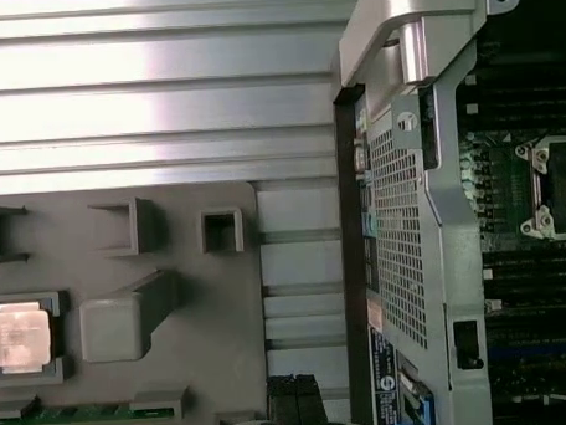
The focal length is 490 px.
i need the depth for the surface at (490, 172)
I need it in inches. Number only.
13.9
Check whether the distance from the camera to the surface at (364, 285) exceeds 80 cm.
No
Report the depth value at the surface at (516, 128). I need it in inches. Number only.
14.1
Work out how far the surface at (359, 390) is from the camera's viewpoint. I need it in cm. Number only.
35.7
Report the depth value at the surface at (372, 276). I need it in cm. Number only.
33.5
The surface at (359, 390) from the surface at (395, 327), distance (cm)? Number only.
9.5
